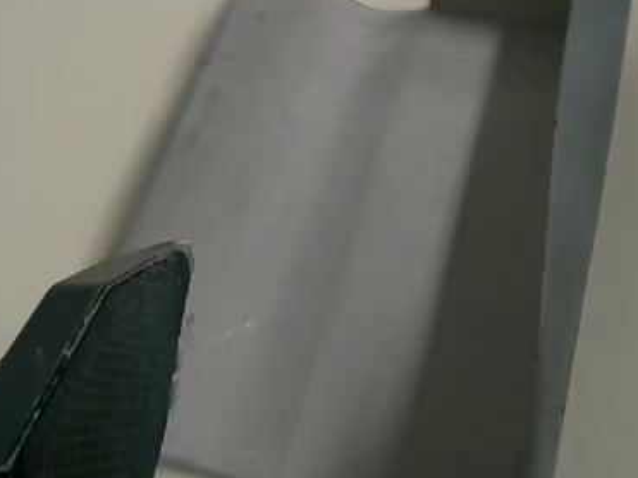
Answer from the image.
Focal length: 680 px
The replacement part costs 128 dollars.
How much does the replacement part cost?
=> The replacement part costs 128 dollars.
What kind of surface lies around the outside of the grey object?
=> A plain, pale cream surface
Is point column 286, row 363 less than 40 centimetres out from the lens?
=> Yes.
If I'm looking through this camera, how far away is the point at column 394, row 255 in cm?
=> 17.2 centimetres.
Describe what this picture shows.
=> A close-up of a smooth grey tray-like object with a raised side on a pale surface, with a dark, textured gripper finger at the lower left.
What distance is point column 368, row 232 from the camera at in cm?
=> 17.5 centimetres.
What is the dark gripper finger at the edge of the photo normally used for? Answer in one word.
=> Grasping
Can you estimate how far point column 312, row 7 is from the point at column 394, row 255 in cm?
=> 8.8 centimetres.
